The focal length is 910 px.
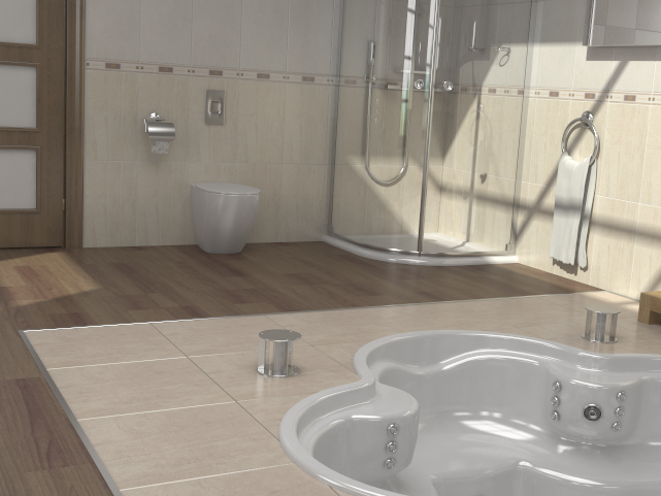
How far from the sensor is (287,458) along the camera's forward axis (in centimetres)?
248

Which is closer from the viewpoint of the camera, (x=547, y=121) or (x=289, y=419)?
(x=289, y=419)

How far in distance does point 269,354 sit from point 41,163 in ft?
8.34

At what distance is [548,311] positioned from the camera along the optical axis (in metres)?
4.34

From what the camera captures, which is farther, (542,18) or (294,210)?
(294,210)

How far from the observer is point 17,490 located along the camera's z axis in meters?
2.22

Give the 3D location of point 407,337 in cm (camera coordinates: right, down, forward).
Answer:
(32, 36, 371)

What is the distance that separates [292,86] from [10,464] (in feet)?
12.2

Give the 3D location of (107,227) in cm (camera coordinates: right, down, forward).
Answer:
(-129, -12, 535)

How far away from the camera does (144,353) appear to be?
132 inches

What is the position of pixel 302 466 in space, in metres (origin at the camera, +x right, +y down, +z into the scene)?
(-0.07, 0.57, 2.41)

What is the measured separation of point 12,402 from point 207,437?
65 centimetres

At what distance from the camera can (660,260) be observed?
456 cm

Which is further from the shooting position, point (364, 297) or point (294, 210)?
point (294, 210)

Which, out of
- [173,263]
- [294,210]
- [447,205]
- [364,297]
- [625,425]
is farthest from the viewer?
[294,210]

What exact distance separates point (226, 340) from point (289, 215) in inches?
92.6

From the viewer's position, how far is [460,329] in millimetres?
3931

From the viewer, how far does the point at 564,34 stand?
5.15 metres

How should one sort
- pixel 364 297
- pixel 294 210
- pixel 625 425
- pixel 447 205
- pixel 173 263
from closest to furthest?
pixel 625 425 < pixel 364 297 < pixel 173 263 < pixel 447 205 < pixel 294 210

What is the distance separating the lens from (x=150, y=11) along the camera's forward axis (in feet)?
17.2

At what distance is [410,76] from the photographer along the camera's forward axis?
5.23 metres

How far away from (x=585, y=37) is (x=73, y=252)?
10.0 ft

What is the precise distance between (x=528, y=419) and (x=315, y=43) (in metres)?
2.94
